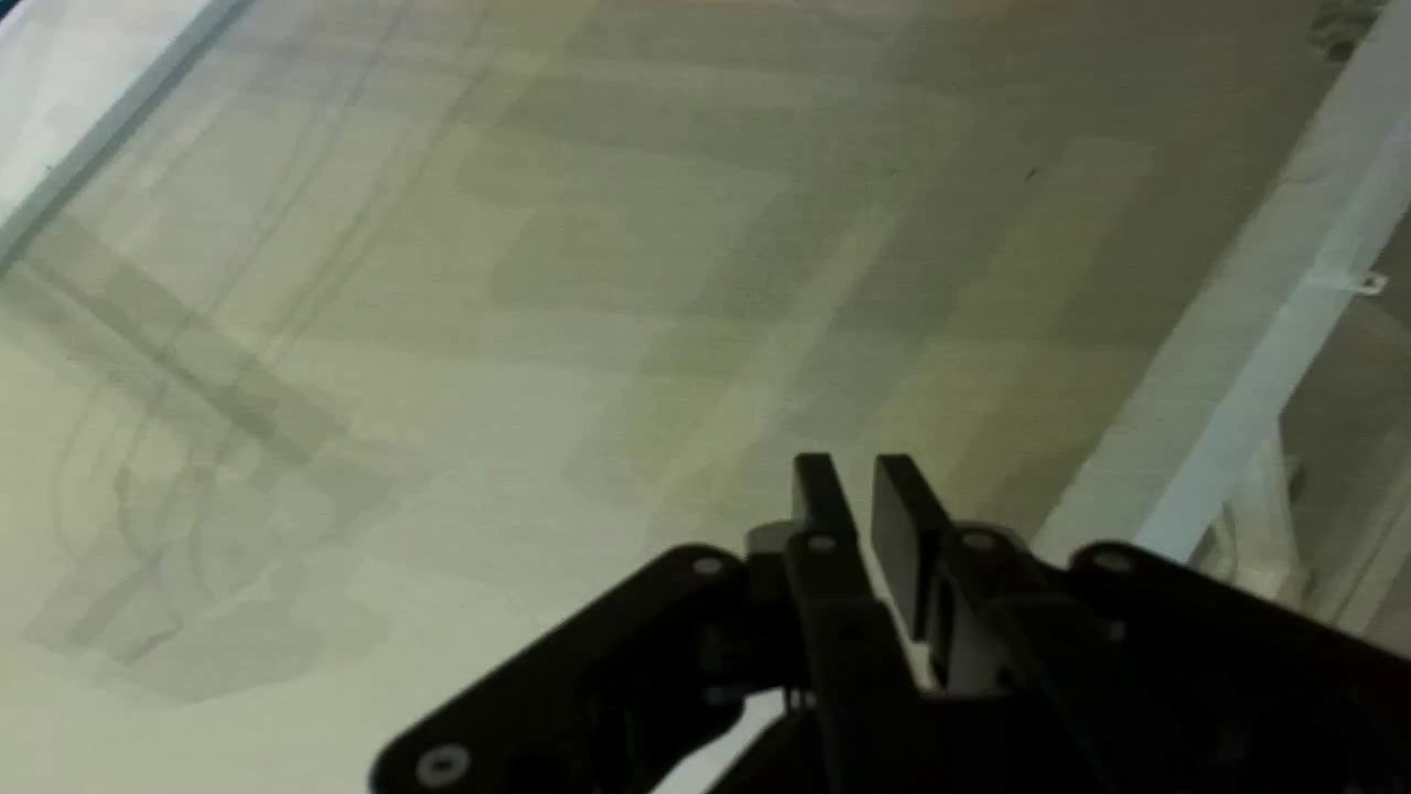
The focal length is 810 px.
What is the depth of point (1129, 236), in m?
0.641
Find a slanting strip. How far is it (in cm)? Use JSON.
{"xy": [1159, 475], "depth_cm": 24.3}
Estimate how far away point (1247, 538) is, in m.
0.344
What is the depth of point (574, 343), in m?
0.570
